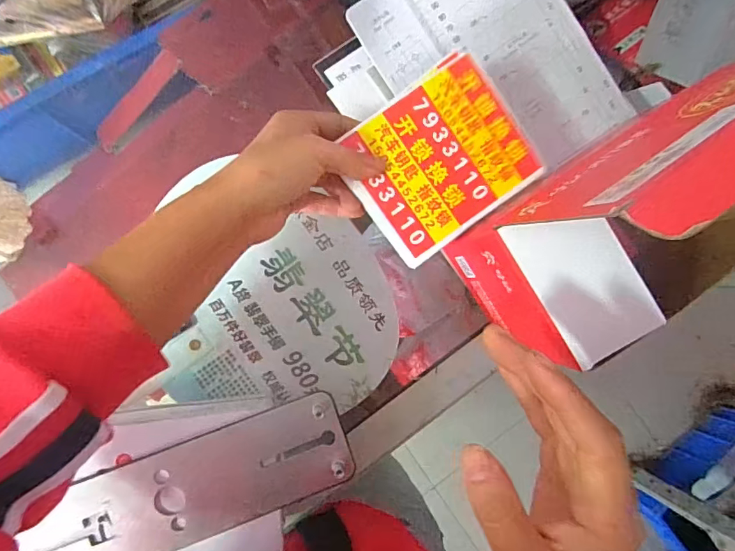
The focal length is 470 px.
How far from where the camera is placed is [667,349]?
1.327 m

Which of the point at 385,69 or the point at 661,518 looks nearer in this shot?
the point at 385,69

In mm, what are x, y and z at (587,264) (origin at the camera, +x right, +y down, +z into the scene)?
(122, -6, 260)

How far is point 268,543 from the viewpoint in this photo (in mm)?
304

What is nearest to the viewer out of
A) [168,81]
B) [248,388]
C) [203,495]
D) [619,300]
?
[619,300]

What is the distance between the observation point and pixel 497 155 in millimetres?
324

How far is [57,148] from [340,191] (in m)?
0.390

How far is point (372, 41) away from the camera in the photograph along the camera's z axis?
36.2 cm

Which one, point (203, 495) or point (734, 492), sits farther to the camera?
point (734, 492)

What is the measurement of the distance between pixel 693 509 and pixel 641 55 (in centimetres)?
111.2

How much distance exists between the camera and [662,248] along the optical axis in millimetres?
342

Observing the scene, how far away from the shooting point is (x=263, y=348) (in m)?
0.361

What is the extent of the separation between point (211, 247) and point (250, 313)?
0.372 ft

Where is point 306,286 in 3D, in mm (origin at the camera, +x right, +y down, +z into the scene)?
(-48, 8, 367)

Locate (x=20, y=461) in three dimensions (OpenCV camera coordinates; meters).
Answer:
(-0.144, 0.077, 0.194)

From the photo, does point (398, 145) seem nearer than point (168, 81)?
Yes

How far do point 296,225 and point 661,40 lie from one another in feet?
1.238

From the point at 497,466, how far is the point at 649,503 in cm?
133.0

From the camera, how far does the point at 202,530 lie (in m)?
0.301

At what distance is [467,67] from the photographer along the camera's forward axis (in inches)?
12.68

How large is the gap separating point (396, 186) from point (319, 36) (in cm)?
22.9

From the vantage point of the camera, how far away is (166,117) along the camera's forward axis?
1.564 ft

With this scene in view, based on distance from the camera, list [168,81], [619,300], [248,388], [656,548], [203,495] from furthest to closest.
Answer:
[656,548] → [168,81] → [248,388] → [203,495] → [619,300]
